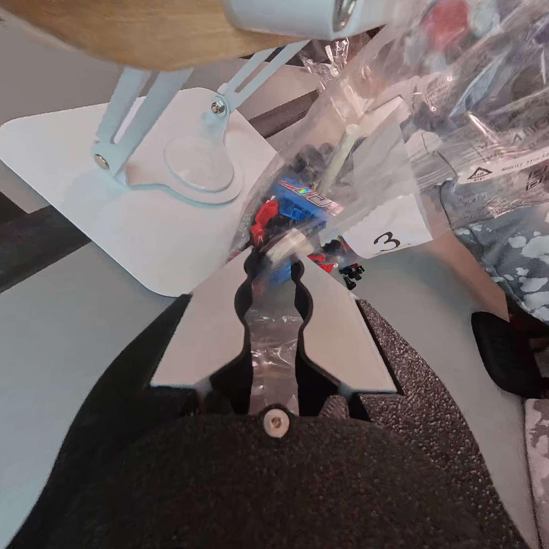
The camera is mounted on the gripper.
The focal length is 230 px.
> Estimate the true distance between the point at (379, 186) and the point at (161, 303).
A: 5 cm
B: 15 cm
C: 9 cm
D: 3 cm
B
> The point at (378, 149) is how far from the camera?
A: 10 cm
B: 21 cm
C: 45 cm
A
> distance camera the point at (32, 318)
A: 7 cm
B: 4 cm
C: 13 cm
C
> Range to the point at (531, 13)?
A: 8 cm
B: 5 cm
A
> 4.4 cm — is the point at (302, 344) closer than that to the camera?
A: No
B: Yes
A
> Next: depth of the point at (161, 303) minus depth of the point at (399, 339).
A: 8 cm
B: 26 cm
C: 15 cm
A
> Camera distance of the point at (379, 186)?
A: 36 cm
B: 10 cm
C: 16 cm
D: 24 cm
B
